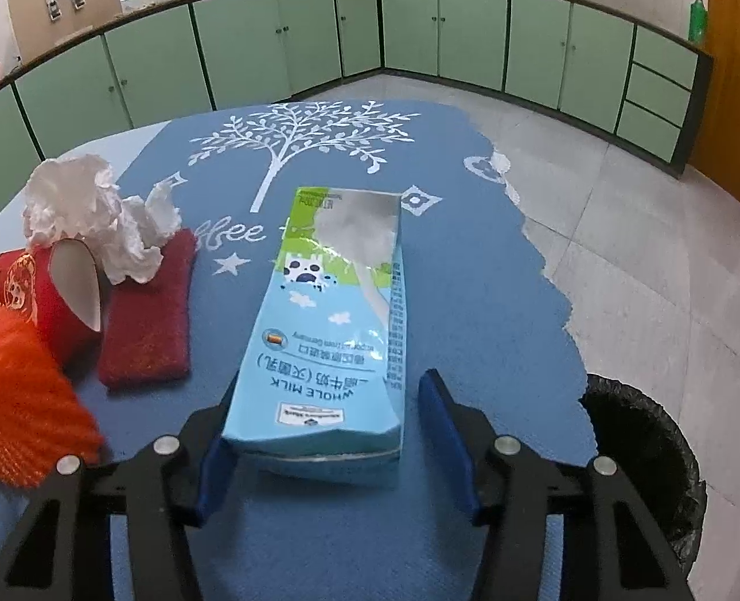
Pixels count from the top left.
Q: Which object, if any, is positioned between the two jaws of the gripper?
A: A light-blue milk carton is positioned between the open jaws, though it does not appear to be firmly grasped.
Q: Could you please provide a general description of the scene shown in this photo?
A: The photo shows a table with a blue covering decorated with a white tree and stars, on which several items rest, including a drink carton, crumpled white paper and some red and orange objects. Green cabinets line the background above a pale tiled floor. The dark jaws of a gripper extend into view from the bottom edge.
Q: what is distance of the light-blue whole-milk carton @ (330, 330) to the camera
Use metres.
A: 0.12 meters, roughly.
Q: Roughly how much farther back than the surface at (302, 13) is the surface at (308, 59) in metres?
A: By about 0.23 meters.
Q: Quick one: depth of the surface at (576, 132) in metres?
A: 1.49 meters or so.
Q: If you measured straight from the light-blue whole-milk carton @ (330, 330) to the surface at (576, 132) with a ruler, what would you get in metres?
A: Straight line: 2.00 meters.
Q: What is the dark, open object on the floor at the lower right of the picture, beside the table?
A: It is a bin lined with a black bag.
